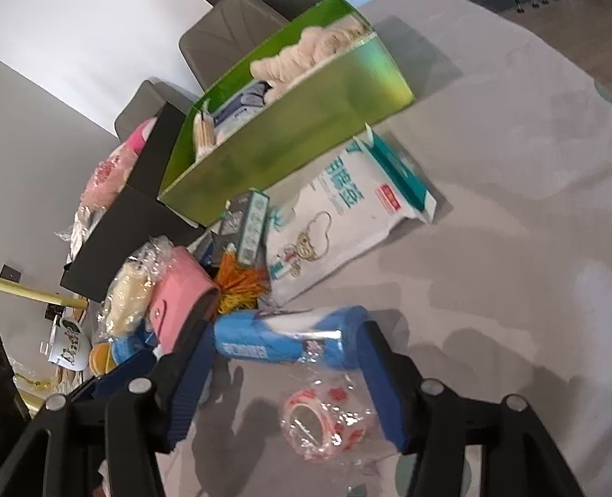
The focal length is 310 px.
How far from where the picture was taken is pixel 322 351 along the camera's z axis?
148 mm

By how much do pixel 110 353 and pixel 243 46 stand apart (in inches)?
45.23

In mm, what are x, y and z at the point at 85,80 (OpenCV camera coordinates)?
(-1079, -848, 1036)

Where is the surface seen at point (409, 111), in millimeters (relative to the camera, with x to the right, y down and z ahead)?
(87, -113, 223)

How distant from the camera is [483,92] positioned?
18.2 cm

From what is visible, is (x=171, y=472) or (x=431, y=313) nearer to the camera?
(x=431, y=313)

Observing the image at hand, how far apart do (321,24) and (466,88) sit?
228 mm

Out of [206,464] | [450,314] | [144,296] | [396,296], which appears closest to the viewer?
[450,314]

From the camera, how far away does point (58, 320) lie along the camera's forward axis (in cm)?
54.3

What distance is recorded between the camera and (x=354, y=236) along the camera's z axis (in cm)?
19.3

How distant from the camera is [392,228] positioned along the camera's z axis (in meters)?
0.189

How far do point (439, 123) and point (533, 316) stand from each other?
15.3 cm

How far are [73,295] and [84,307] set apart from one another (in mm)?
381

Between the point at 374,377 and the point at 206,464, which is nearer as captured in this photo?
the point at 374,377

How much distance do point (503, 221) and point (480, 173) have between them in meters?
0.037

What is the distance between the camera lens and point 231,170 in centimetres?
27.4

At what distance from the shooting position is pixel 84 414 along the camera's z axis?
59 millimetres

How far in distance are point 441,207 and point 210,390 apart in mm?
225

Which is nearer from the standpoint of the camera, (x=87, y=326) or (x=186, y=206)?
(x=186, y=206)

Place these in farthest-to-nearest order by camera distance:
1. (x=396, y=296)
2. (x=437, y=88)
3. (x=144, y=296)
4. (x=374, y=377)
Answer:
(x=144, y=296) > (x=437, y=88) > (x=396, y=296) > (x=374, y=377)

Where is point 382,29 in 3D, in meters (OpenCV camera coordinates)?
(0.105, -0.281, 0.308)

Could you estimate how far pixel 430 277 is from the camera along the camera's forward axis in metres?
0.160

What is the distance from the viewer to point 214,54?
3.274 ft
